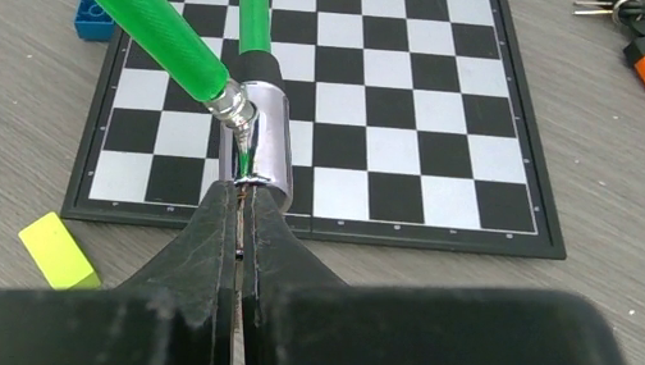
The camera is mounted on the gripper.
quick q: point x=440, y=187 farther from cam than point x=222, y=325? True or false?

True.

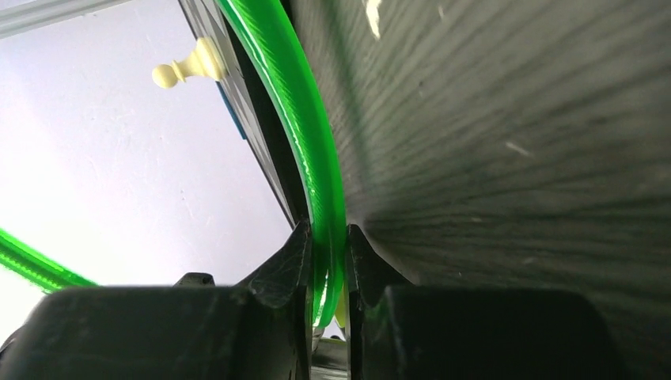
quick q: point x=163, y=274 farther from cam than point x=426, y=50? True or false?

True.

